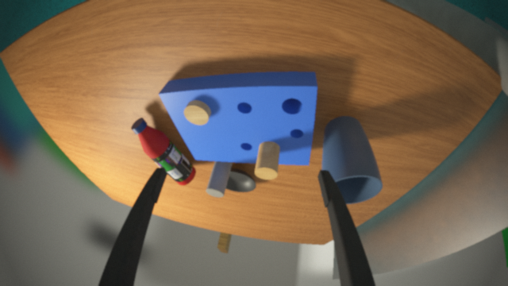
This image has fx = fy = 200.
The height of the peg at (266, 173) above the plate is 46 mm.
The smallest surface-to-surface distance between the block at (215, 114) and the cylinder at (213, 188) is 10 mm.
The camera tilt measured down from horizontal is 39 degrees.
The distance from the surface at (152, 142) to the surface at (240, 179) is 219 mm.
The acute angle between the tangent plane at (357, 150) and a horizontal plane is 86 degrees.
